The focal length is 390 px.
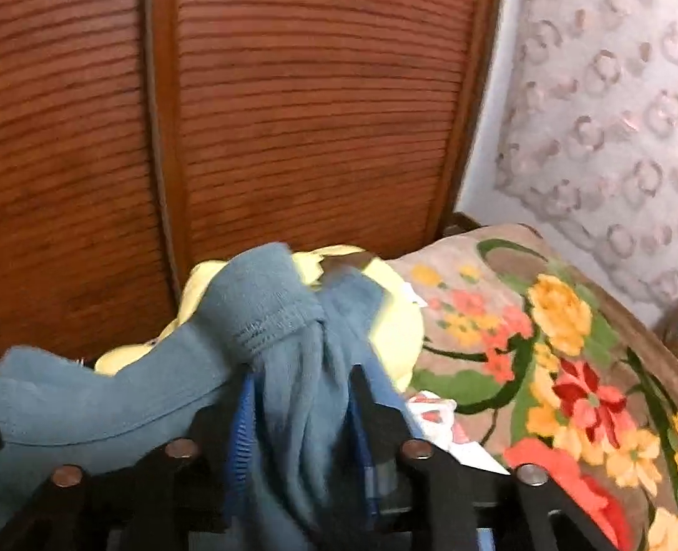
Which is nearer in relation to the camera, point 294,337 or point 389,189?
point 294,337

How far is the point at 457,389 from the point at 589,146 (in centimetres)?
132.5

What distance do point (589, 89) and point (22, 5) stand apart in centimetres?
174.3

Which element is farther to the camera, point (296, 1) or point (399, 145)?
point (399, 145)

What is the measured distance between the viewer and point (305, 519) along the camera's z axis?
9.7cm

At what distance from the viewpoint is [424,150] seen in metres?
1.001

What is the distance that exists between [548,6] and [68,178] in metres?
1.803

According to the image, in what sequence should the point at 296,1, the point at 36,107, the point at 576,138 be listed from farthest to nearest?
1. the point at 576,138
2. the point at 296,1
3. the point at 36,107

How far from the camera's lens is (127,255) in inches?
25.40

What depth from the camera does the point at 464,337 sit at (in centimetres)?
67.2

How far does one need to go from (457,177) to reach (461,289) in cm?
53.3

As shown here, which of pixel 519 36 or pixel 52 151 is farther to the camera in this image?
pixel 519 36

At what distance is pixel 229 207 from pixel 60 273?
34.4 cm

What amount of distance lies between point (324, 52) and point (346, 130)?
189 millimetres

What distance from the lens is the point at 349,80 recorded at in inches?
28.88

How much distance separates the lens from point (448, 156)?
1.081 metres

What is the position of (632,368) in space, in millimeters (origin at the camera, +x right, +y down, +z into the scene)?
(637, 189, 659)

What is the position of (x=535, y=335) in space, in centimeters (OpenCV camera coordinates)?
(38.7, 11.2, 69.9)

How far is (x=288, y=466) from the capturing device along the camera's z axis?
4.09 inches

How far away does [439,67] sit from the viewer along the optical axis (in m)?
0.856

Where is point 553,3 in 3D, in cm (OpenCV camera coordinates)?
(93.6, -113.6, 118.6)

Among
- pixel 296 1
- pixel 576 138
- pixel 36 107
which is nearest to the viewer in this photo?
pixel 36 107

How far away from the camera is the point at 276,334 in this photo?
0.127m
